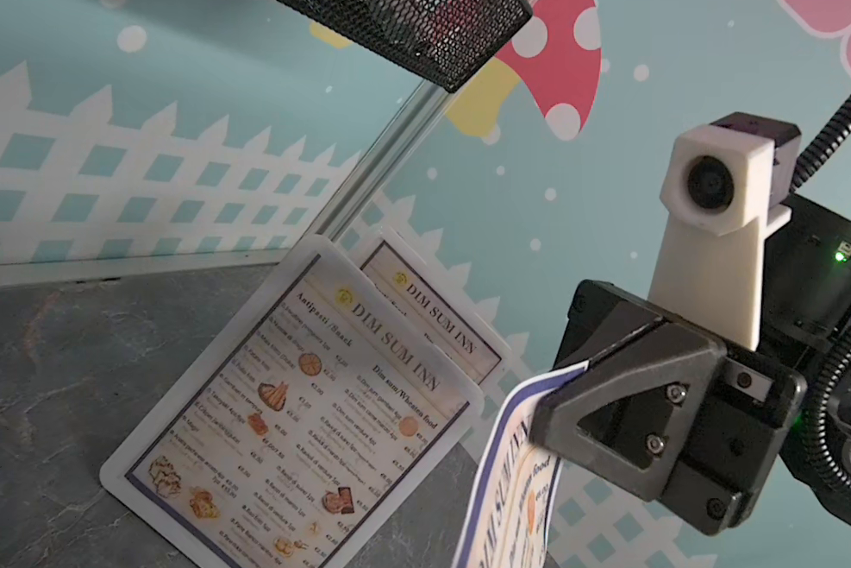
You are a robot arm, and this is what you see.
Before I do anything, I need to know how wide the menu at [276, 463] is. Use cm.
Approximately 21.9 centimetres
